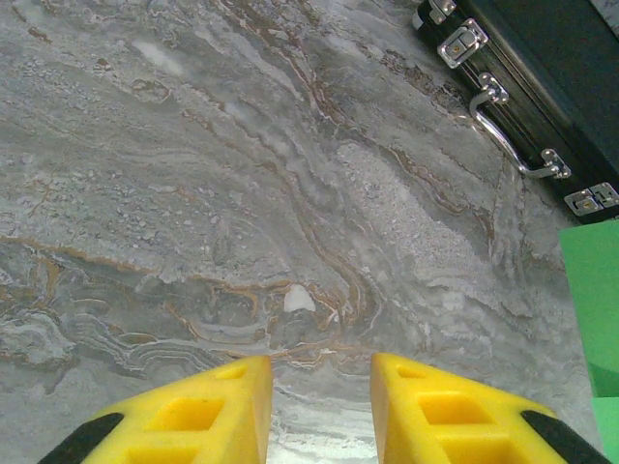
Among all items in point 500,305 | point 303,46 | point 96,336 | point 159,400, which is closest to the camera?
point 159,400

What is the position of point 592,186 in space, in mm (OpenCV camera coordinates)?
(263, -44, 355)

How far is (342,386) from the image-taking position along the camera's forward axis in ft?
0.784

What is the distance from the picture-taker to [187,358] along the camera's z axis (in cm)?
20.4

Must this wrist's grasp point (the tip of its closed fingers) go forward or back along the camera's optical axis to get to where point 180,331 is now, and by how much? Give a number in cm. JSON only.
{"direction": "forward", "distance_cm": 11.3}

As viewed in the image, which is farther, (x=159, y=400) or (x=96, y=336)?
(x=96, y=336)

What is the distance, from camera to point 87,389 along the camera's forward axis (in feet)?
0.592

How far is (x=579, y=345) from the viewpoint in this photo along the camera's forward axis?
0.354 meters

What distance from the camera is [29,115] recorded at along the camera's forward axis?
0.660 feet

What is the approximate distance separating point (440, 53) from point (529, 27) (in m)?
0.076

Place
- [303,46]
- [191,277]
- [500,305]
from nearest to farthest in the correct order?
1. [191,277]
2. [303,46]
3. [500,305]

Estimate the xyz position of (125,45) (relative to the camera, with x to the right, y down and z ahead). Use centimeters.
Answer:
(-11.9, -11.7, 23.6)

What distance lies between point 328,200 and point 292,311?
84mm

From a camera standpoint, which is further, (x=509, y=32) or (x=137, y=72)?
(x=509, y=32)

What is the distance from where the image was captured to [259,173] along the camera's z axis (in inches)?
9.97

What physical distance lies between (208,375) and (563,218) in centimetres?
43.1

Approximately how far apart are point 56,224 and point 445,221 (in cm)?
27.3

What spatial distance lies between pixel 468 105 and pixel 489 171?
71mm

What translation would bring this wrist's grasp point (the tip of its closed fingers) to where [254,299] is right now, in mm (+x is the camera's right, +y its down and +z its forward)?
(-37, 5, 136)

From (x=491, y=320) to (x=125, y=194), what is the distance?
28.8 centimetres

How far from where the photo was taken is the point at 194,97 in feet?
0.812

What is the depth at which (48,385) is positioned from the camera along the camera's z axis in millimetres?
175

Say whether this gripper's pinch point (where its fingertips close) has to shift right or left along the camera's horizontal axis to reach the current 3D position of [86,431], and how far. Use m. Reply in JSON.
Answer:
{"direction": "left", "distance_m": 0.038}

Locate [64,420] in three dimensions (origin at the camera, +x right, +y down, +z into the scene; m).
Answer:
(-0.116, 0.087, 0.174)

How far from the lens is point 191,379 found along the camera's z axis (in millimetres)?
77

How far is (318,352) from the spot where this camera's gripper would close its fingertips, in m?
0.150

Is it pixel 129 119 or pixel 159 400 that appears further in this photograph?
pixel 129 119
